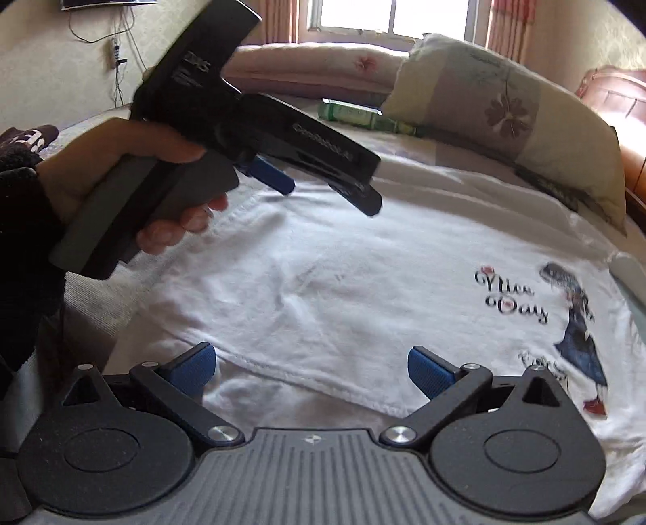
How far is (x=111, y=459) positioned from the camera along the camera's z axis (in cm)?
4.2

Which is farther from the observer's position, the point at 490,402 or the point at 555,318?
the point at 555,318

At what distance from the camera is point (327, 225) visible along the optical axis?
0.276m

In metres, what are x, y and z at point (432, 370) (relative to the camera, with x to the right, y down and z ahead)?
(0.046, 0.036, 0.105)

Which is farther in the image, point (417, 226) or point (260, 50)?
point (260, 50)

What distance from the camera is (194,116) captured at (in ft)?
0.441

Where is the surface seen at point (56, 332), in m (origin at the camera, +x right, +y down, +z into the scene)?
(-0.203, 0.044, 0.172)

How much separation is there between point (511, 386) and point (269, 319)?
0.148 m

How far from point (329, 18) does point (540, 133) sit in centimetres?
252.7

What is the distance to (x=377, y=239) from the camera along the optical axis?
263mm

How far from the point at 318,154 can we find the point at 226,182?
2.80 inches

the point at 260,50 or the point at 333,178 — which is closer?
the point at 333,178

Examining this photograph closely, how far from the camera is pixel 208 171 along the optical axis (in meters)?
0.171

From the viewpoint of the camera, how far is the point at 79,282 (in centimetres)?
21.2

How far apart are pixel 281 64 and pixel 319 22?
1.945m

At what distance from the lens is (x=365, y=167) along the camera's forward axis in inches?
6.04

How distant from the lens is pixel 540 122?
452 mm

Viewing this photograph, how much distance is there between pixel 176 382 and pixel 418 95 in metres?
0.716

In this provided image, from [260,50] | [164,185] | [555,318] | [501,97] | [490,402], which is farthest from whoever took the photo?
[260,50]

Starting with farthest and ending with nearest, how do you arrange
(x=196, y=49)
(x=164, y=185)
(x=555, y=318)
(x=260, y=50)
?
(x=260, y=50), (x=555, y=318), (x=164, y=185), (x=196, y=49)

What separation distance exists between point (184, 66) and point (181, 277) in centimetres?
15.2

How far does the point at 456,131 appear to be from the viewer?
57.0cm

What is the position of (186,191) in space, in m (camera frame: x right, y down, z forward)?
(-0.077, -0.053, 0.168)
